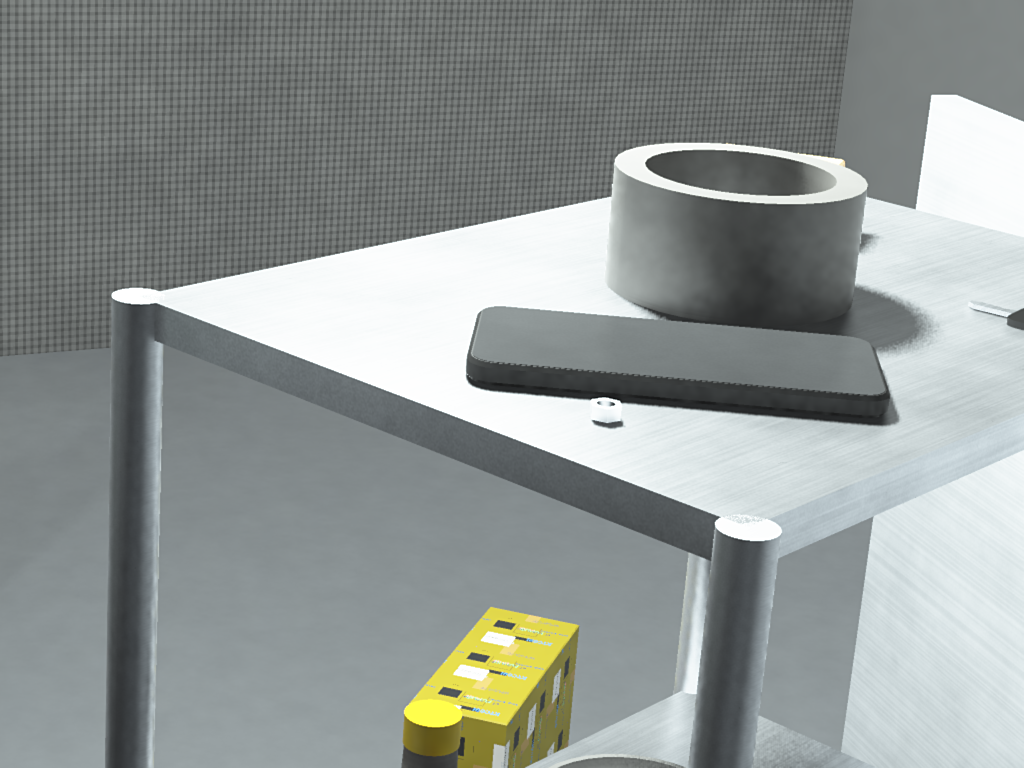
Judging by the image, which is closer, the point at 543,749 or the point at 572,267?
the point at 572,267

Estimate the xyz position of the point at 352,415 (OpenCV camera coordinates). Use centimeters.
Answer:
(-5.4, 1.1, 73.6)

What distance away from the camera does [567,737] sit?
1.501m

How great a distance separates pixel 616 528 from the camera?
12.982 ft

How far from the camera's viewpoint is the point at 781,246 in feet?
2.673

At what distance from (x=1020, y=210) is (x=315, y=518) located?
8.510ft

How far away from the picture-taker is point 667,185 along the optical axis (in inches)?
32.41

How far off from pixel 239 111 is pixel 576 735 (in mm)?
1977

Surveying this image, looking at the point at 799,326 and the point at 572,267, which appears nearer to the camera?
the point at 799,326

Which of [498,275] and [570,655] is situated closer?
[498,275]

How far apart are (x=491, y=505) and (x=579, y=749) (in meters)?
2.921

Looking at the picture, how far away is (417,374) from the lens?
74.0cm

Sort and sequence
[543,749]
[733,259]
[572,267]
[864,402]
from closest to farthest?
[864,402] → [733,259] → [572,267] → [543,749]

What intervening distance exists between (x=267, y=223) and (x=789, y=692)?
191.3 cm

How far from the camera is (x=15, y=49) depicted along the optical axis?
441.2 centimetres

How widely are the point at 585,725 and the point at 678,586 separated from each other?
0.561 metres

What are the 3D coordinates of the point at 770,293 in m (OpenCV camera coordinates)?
(0.098, -0.034, 0.820)

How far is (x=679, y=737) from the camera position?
111.7 centimetres

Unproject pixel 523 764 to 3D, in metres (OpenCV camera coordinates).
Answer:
(0.007, 0.245, 1.392)

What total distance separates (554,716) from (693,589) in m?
0.332

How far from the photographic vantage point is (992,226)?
145.3 cm

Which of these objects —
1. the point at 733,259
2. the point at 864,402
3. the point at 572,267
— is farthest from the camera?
the point at 572,267

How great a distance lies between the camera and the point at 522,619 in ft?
4.850
